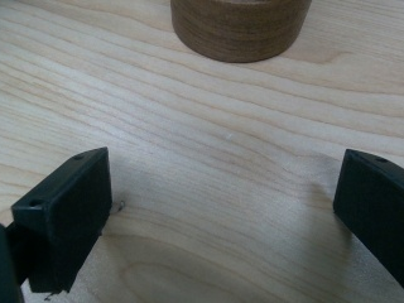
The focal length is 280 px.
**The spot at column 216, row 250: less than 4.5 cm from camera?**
no

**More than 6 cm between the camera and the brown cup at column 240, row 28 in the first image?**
yes

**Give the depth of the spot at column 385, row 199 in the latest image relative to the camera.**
The depth is 7.1 cm.

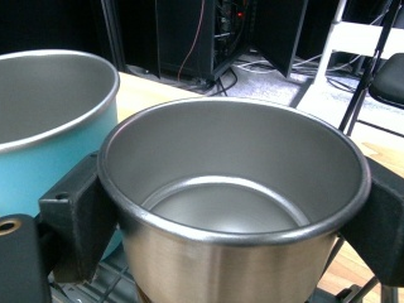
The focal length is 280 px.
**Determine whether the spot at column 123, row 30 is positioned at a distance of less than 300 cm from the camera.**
yes

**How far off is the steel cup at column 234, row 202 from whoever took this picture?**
About 13.0 cm.

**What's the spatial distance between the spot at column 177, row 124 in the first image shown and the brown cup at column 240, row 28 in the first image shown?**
About 4.8 cm apart.

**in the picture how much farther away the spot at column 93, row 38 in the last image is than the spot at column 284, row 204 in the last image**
By about 125.6 cm.

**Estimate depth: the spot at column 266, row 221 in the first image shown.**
I'd say 9.9 cm.

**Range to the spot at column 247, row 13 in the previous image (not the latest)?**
Around 10.9 cm.

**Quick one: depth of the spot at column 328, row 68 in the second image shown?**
Estimated at 185.6 cm.

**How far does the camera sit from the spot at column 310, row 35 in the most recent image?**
185.5 cm, roughly.

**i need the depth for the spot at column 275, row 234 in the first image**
Somewhere near 9.7 cm.

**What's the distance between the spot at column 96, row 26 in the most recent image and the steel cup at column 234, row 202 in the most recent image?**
That's roughly 149.1 cm.

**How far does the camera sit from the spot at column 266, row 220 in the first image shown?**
Maybe 9.9 cm.

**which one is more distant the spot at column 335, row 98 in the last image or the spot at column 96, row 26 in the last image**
The spot at column 335, row 98 in the last image, I'd say.

